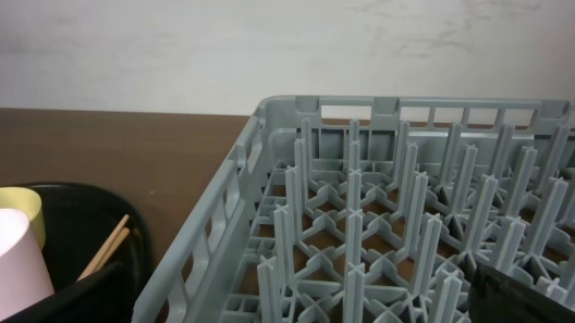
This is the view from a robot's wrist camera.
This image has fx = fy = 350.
1. What's the z-distance of pixel (246,190) from the camera?
[a] 34.4cm [b] 19.5cm
a
2. Which one is closer to the lens, pixel (207,162) or pixel (343,193), in this image?
[a] pixel (343,193) [b] pixel (207,162)
a
3. Could you estimate how far pixel (461,20) is from the camera?
[a] 100.9cm [b] 195.9cm [c] 52.0cm [d] 380.2cm
c
4. How far do you reckon pixel (461,20) is from pixel (343,193)?
[a] 34.0cm [b] 72.0cm
a
